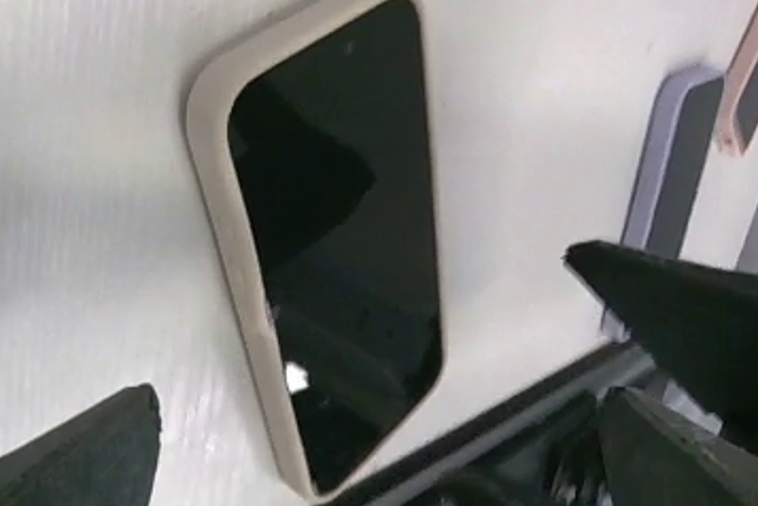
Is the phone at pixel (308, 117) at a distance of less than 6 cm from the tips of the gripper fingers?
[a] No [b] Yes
a

